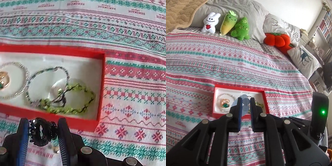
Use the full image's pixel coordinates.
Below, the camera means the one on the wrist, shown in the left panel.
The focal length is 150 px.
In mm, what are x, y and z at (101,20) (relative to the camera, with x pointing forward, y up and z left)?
(297, 130, -45)

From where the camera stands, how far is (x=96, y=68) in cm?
20.0

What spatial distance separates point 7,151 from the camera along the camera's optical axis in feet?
0.233

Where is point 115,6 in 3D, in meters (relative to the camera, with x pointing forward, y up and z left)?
(0.314, 0.174, -0.086)

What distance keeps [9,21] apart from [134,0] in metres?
0.304

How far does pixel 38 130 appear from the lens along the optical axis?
0.111 m

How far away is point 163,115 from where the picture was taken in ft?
0.672

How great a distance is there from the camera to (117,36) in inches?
10.54

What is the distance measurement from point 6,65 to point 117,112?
183 millimetres

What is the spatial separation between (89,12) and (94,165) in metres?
0.308

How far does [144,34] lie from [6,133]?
1.050 feet

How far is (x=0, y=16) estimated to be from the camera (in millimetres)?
295

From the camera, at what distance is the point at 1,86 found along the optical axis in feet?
0.601

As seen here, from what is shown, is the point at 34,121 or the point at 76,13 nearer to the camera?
the point at 34,121

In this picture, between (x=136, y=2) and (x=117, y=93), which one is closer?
(x=117, y=93)

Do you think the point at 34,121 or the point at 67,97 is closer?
the point at 34,121

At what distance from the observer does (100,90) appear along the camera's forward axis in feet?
0.594
